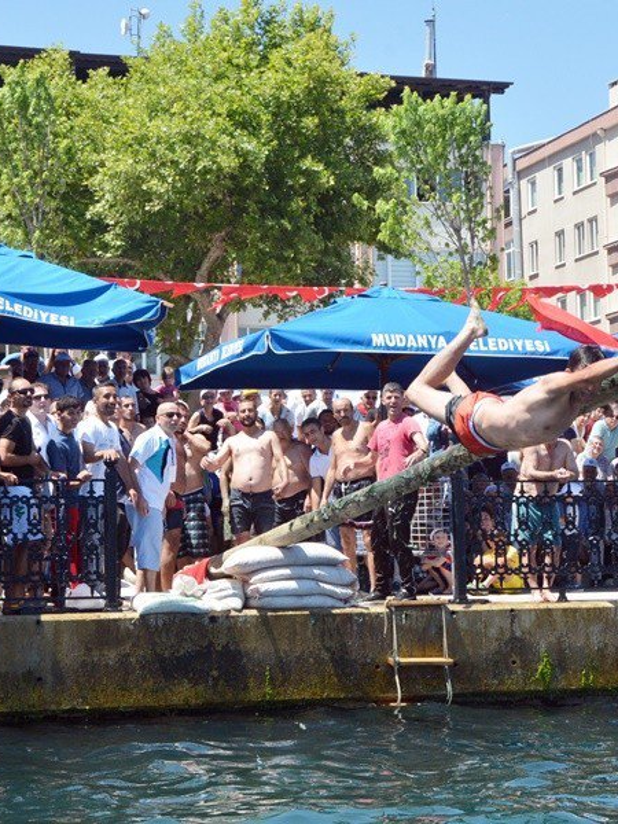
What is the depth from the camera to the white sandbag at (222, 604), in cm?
1369.5
